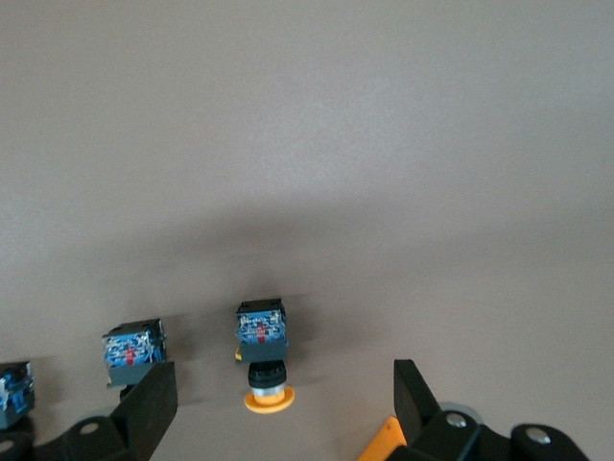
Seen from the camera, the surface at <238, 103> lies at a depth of 0.28 meters.
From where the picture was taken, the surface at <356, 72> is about 0.28 meters away.
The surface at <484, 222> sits 0.30 meters from the camera.
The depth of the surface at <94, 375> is 0.30 meters.
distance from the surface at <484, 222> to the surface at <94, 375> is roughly 0.34 meters
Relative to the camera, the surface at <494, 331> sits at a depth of 0.31 meters.
